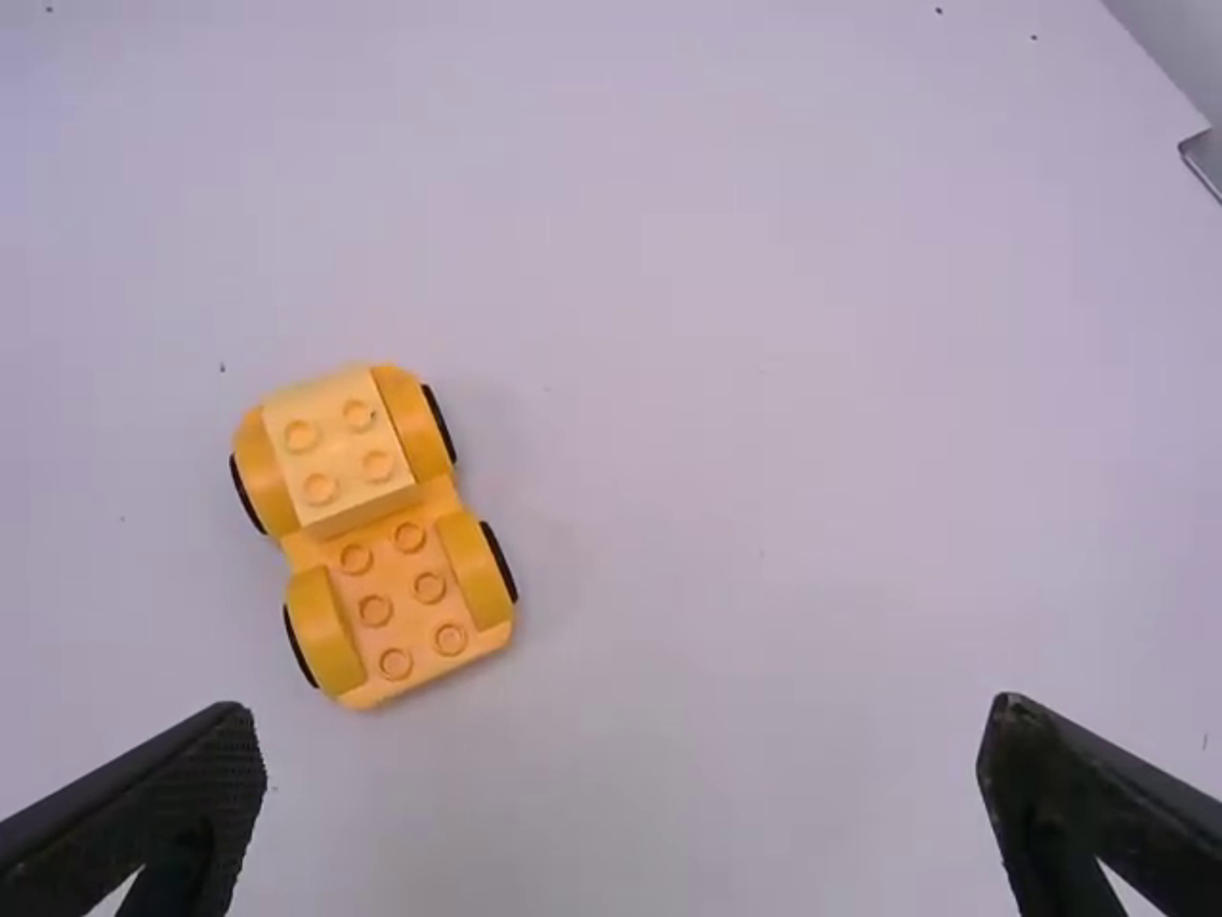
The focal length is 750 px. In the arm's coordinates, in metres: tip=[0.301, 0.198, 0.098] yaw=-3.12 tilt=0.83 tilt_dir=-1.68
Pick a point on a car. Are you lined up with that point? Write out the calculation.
Car: pixel (401, 593)
Spot straight below the gripper: (556, 748)
Gap right in the picture ≈ -0.045 m
Gap up in the picture ≈ 0.041 m
Picture right, in the arm's axes = (cos(yaw), sin(yaw)) = (cos(-3.12), sin(-3.12)) = (-1.000, -0.022)
Picture up, in the arm's axes = (-sin(yaw), cos(yaw)) = (0.022, -1.000)
Move = gap right × picture right + gap up × picture up = -0.045 × (-1.000, -0.022) + 0.041 × (0.022, -1.000) = (0.046, -0.040) m
Goal = tip + move = (0.301, 0.198) + (0.046, -0.040) = (0.347, 0.158) m
Length of the move = √(0.046² + (-0.040)²) = 0.061 m
Lined up (within 0.02 m)? 0.061 ≥ 0.02, so no
